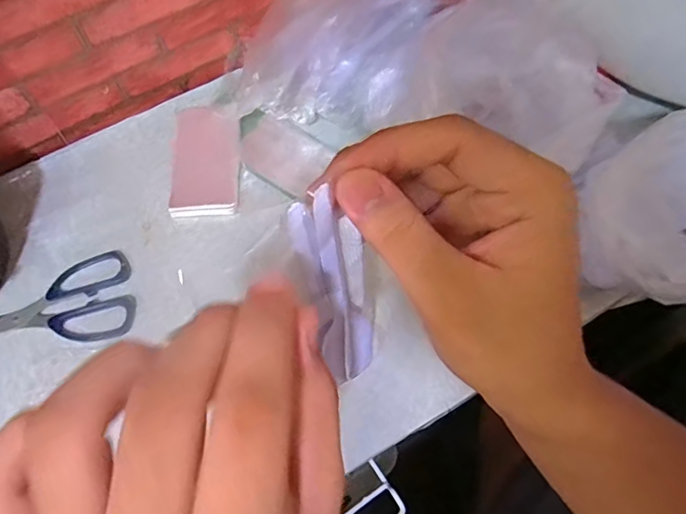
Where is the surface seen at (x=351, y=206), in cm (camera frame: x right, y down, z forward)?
(0.3, -1.8, 18.2)

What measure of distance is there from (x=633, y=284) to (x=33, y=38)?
544 mm

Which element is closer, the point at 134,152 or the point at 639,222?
the point at 639,222

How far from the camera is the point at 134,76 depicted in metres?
0.51

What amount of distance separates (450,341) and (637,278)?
0.32 metres

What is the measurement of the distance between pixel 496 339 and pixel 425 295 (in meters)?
0.03

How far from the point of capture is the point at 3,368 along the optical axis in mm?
421

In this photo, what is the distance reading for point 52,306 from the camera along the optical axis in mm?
444

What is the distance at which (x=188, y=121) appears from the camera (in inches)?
21.18

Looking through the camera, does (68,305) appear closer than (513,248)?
No

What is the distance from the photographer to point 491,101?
0.45 meters

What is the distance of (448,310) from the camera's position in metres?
0.19

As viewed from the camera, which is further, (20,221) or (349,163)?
(20,221)

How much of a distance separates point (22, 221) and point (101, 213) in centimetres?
7.7

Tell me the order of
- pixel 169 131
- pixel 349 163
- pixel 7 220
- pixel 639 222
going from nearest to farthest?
pixel 349 163
pixel 639 222
pixel 7 220
pixel 169 131

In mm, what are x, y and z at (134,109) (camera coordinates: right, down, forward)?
(-228, -162, 540)

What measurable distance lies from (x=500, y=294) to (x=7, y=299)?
450 millimetres

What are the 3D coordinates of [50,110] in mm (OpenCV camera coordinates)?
(-288, -144, 479)

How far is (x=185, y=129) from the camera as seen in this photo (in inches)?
21.01

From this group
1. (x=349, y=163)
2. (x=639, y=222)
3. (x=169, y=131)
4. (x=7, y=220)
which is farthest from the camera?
(x=169, y=131)

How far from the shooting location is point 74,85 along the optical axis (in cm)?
47.8

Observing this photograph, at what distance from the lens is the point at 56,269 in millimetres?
462

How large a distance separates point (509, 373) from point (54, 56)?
0.46 m
